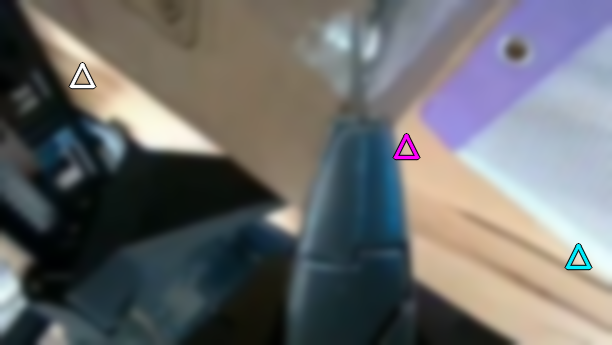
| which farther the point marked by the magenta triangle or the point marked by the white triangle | The point marked by the white triangle |
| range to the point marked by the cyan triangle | 257 millimeters |
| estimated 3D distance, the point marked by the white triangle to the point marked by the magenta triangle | 397 millimeters |
